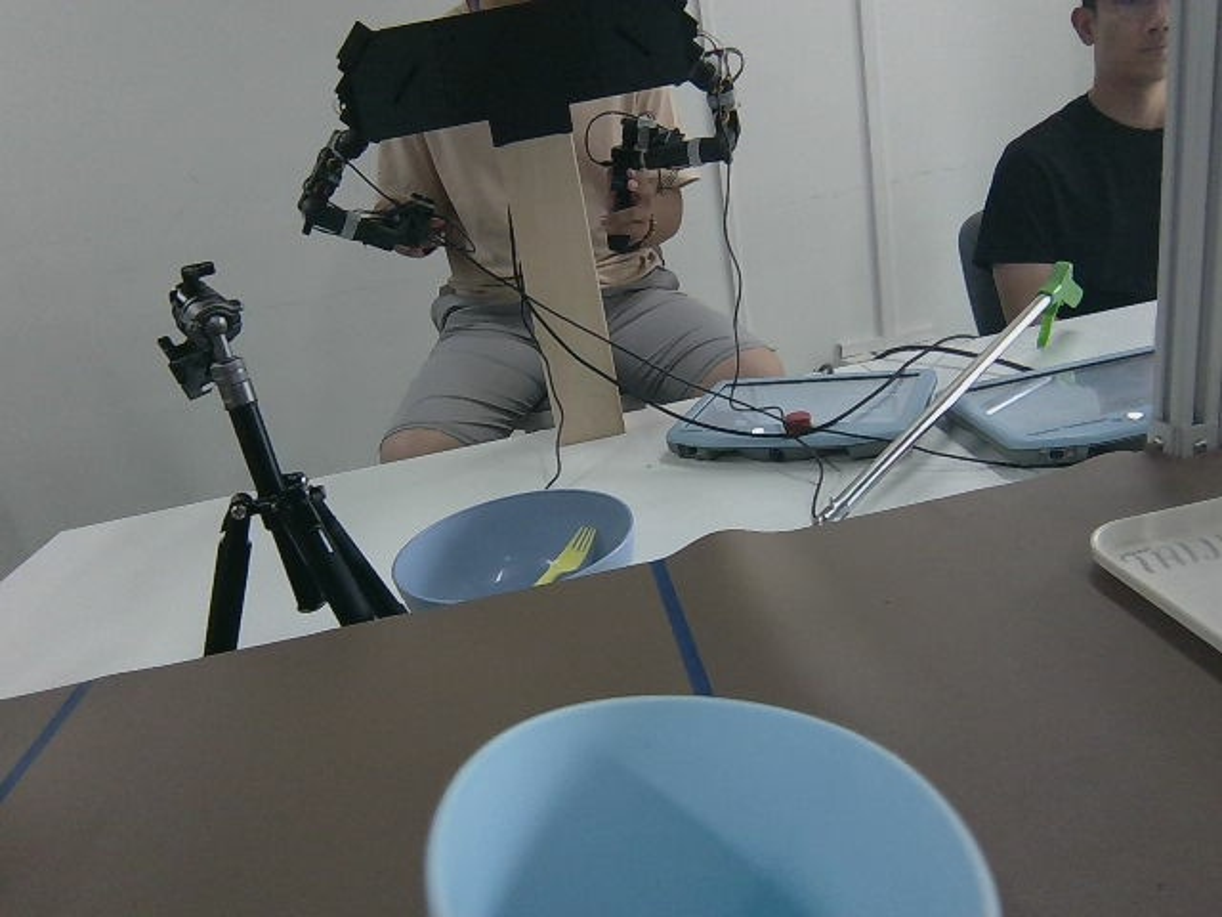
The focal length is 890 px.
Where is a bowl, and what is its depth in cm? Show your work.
Location: (489, 549)
Edge pixels: (393, 571), (631, 516)
Size in pixels = sqrt((631 - 393)^2 + (571 - 516)^2) = 244 px
True size: about 19.5 cm
Depth = focal length * true size / size in pixels = 890 * 19.5 / 244 = 71.1 cm
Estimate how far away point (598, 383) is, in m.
1.173
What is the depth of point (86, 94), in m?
2.132
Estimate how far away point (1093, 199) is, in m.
1.536
